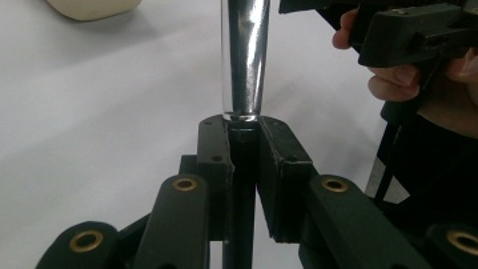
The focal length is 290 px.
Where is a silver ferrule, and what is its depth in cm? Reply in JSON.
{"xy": [244, 3], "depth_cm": 7.8}
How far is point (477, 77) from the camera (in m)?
0.186
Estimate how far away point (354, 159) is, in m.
0.317
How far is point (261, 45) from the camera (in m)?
0.082
